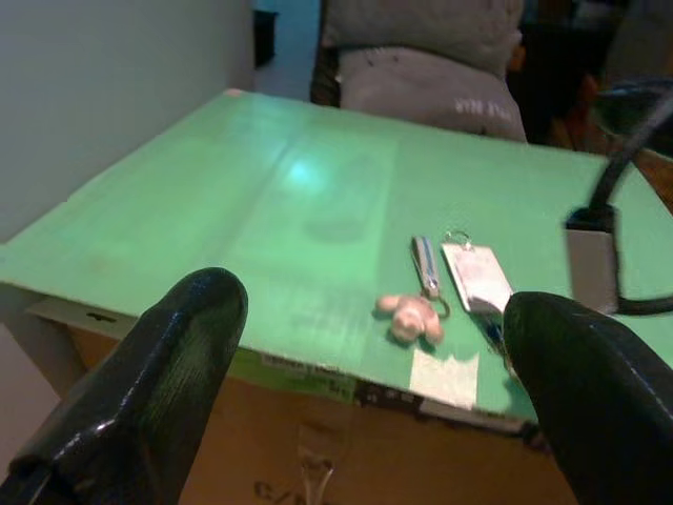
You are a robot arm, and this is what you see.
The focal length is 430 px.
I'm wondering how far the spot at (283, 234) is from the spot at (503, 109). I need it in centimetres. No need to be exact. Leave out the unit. 69
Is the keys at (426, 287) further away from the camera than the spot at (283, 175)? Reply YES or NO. NO
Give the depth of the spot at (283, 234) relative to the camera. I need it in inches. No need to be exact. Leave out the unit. 16
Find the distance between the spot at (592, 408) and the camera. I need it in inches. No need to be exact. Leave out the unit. 3
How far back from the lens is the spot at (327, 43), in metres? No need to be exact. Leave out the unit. 0.90
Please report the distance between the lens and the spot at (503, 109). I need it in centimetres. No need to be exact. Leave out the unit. 89
